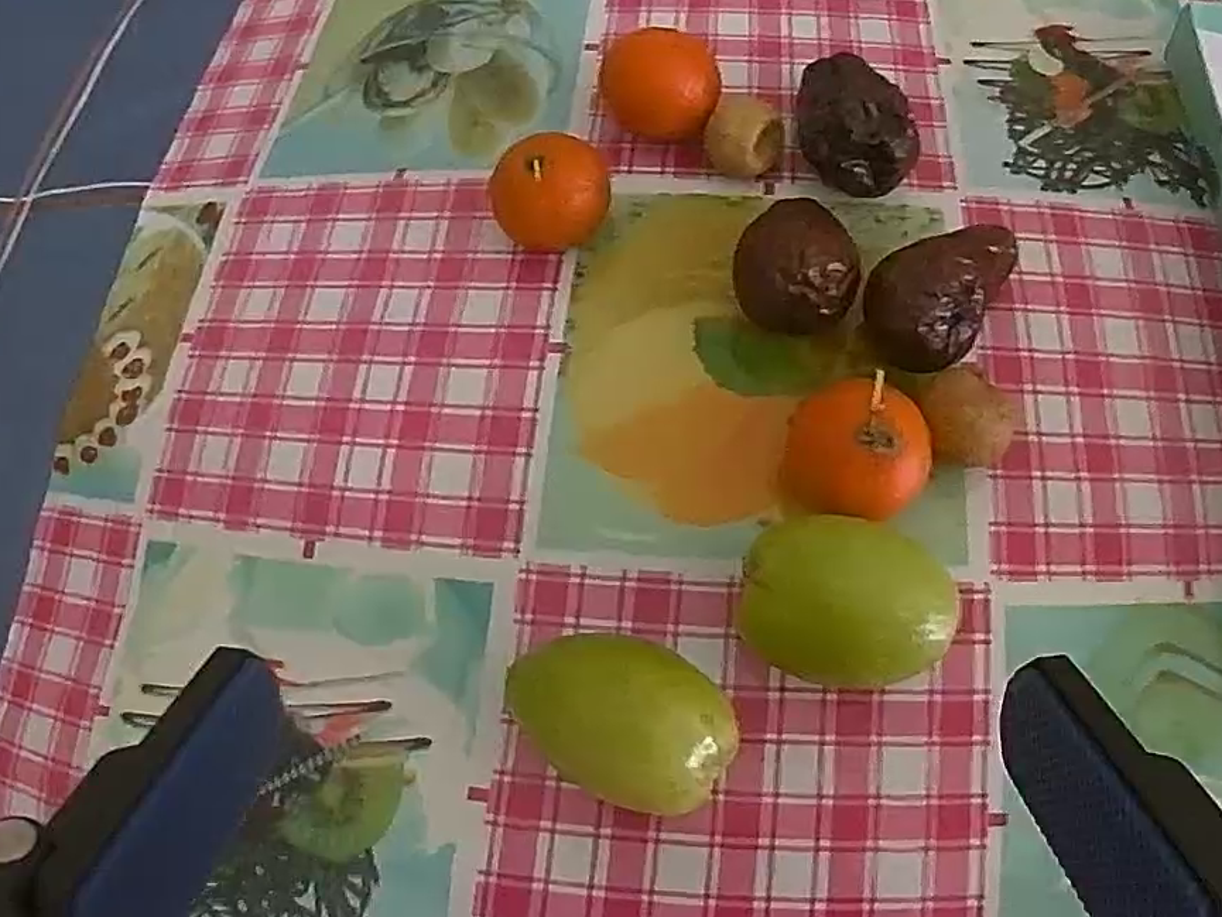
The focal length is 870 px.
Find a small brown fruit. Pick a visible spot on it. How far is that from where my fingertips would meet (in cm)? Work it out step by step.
Where the fingertips would meet: at (631, 626), depth ≈ 13.1 cm
Small brown fruit: at (969, 414), depth ≈ 20.6 cm
Forward = object depth - fingertip depth = 20.6 - 13.1 = 7.5 cm
Right of the fingertips ≈ 8.5 cm
Down from the fingertips ≈ -3.1 cm
Straight-line distance = √(forward² + right² + down²) = √(7.5² + 8.5² + (-3.1)²) = 11.8 cm
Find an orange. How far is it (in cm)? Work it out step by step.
Pixel: (856, 450)
Opposite edges: (785, 434), (932, 452)
Span in the image = √((932 - 785)² + (452 - 434)²) = 148 px
Physical span ≈ 3.7 cm
Distance from the camera = focal length · physical span / span in the image = 870 · 3.7 / 148 = 21.8 cm
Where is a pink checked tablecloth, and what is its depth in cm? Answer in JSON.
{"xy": [324, 383], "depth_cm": 25.1}
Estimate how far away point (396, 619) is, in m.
0.220
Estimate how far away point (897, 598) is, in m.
0.181
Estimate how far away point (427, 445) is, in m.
0.240
